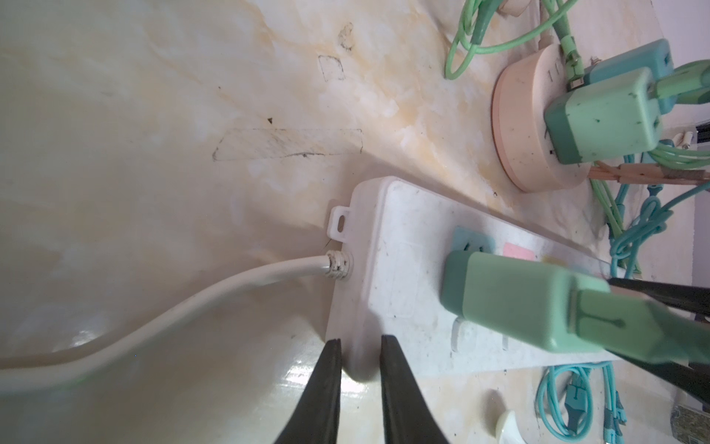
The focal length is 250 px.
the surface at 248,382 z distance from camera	10.1 centimeters.
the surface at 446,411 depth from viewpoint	15.6 centimeters.
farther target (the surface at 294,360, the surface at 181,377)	The surface at 294,360.
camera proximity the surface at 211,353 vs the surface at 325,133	The surface at 211,353.
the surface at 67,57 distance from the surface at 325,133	8.8 centimeters.
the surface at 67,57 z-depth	7.8 centimeters.
